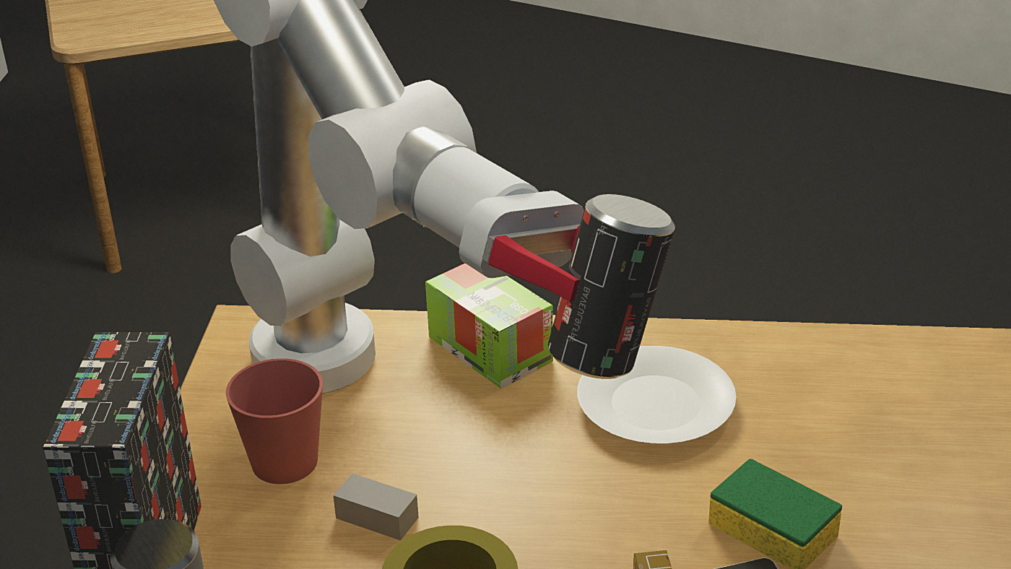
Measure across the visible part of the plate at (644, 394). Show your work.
True size ≈ 15.1 cm
Edge pixels: (578, 394), (735, 394)
Apparent size = 735 − 578 = 157 px
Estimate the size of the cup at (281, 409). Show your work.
True size ≈ 11.3 cm
Edge pixels: (264, 360), (306, 475)
Apparent size = √((306 − 264)² + (475 − 360)²) = 122 px
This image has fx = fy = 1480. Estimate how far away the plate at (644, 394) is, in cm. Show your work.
Depth = focal length × true size / apparent size = 1480 × 15.1 / 157 = 142.3 cm
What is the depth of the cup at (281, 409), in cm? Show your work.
Depth = focal length × true size / apparent size = 1480 × 11.3 / 122 = 137.1 cm
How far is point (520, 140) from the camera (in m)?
3.20
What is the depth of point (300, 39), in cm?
121.9
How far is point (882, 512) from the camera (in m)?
1.31
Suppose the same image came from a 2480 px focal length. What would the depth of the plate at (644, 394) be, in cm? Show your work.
Depth = focal length × true size / apparent size = 2480 × 15.1 / 157 = 238.5 cm
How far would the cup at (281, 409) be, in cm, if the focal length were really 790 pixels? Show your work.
Depth = focal length × true size / apparent size = 790 × 11.3 / 122 = 73.2 cm
